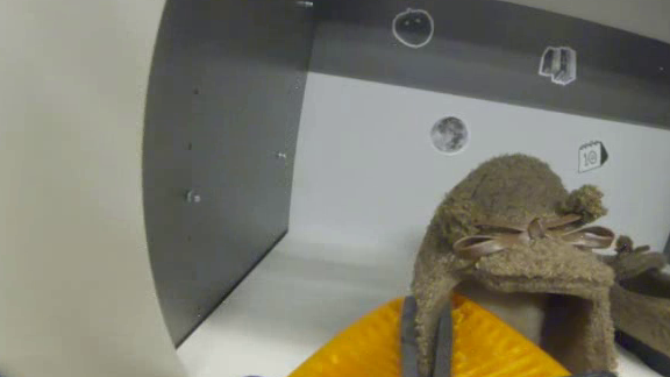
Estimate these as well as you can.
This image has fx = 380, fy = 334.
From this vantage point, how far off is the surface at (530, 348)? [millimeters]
Approximately 101 mm
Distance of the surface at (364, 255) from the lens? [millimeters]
Approximately 431 mm
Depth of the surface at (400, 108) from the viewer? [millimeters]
Approximately 396 mm
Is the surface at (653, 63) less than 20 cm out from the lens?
Nope
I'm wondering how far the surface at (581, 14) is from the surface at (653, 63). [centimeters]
Approximately 12.5 cm
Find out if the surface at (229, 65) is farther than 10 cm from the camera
Yep
